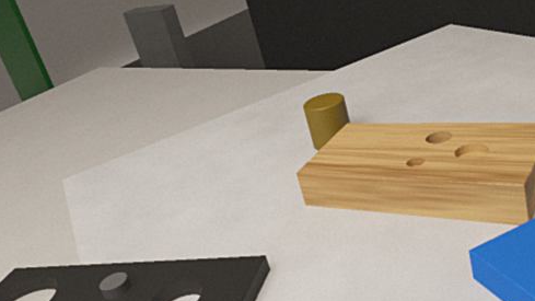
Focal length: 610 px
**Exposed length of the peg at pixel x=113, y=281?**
6 mm

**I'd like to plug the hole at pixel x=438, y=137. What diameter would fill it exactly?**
16 mm

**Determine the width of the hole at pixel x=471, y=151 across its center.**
19 mm

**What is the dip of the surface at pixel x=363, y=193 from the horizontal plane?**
90 degrees

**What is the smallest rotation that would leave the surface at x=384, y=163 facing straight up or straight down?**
0 degrees

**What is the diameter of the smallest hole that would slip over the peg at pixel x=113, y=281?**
15 mm

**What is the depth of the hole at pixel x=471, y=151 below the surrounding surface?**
5 mm

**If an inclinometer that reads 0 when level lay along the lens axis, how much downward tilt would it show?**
23 degrees

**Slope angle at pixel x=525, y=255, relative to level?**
0 degrees

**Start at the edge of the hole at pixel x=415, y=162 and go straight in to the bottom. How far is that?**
5 mm

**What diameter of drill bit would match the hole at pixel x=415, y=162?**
11 mm

